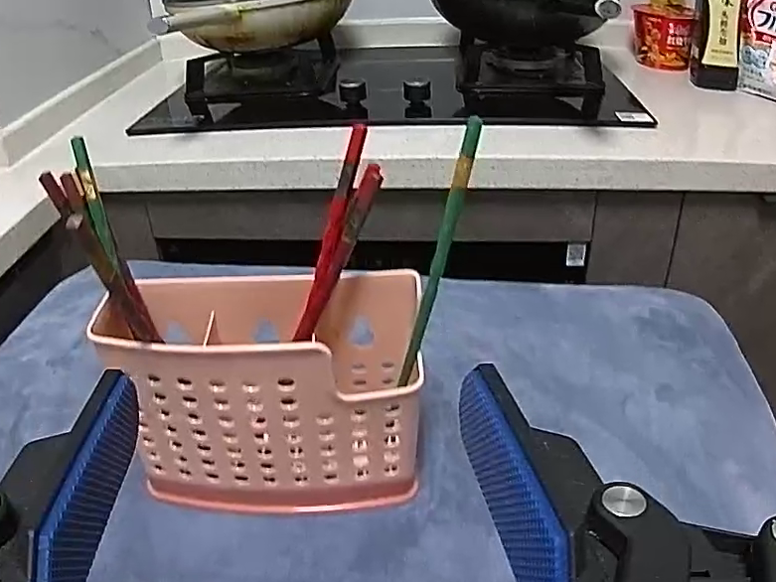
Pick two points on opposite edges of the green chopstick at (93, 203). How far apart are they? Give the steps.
Real span ≈ 7.7 cm
Edge pixels: (73, 137), (110, 259)
Span in the image = sqrt((110 - 73)^2 + (259 - 137)^2) = 127 px
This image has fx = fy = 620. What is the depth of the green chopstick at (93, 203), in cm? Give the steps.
Depth = focal length * real span / span in the image = 620 * 7.7 / 127 = 37.6 cm
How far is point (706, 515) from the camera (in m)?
0.31
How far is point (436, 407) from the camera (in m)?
0.44
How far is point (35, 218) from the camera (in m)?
0.71
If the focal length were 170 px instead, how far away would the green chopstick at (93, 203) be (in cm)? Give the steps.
Depth = focal length * real span / span in the image = 170 * 7.7 / 127 = 10.3 cm
